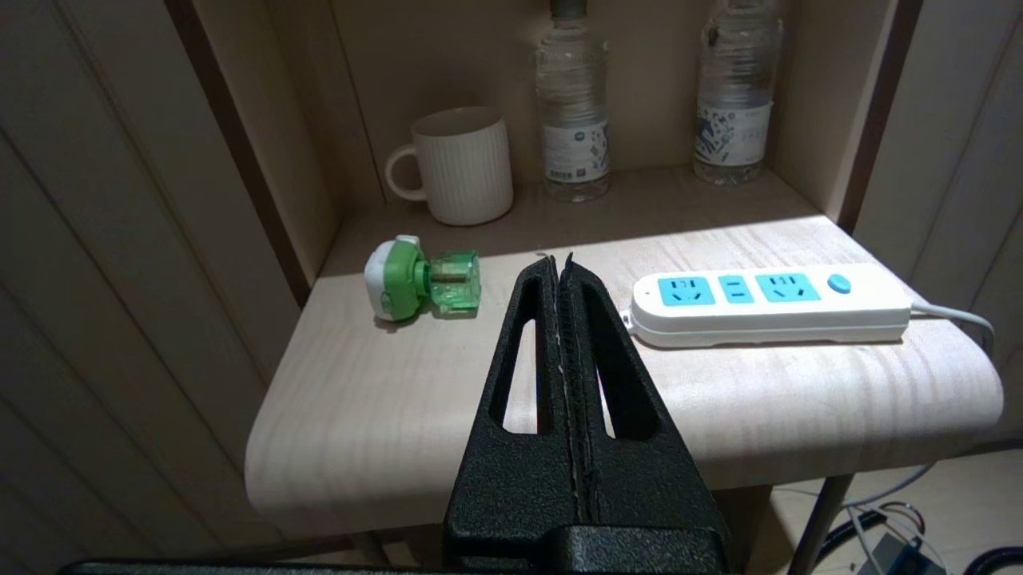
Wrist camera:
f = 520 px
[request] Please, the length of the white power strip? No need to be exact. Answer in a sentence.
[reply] I'd put the white power strip at 179 mm.
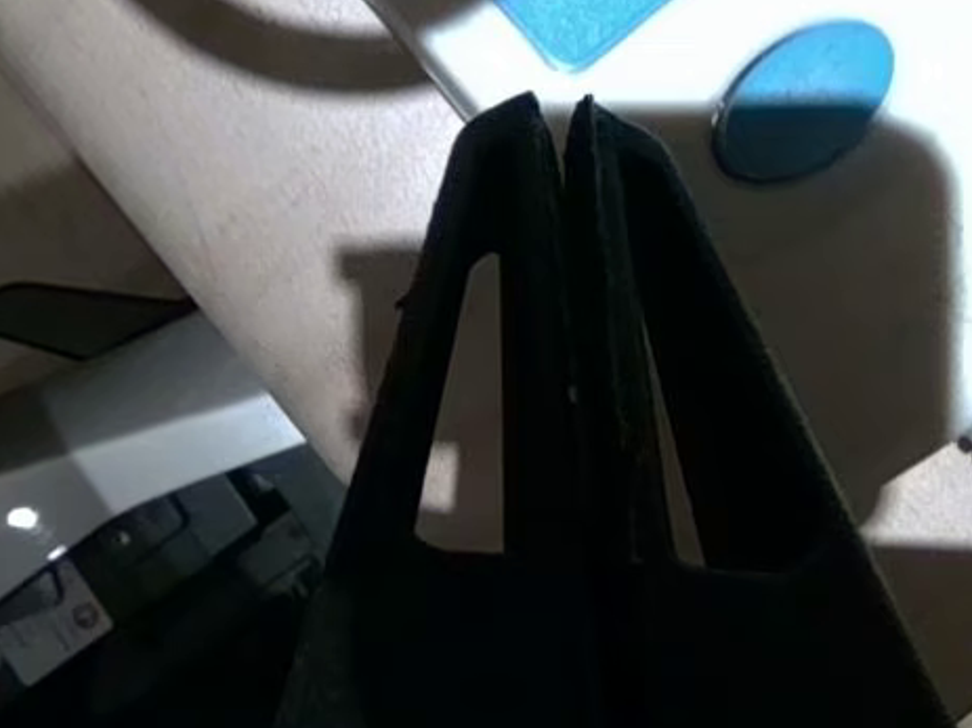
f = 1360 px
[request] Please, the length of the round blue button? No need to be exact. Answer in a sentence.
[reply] I'd put the round blue button at 20 mm.
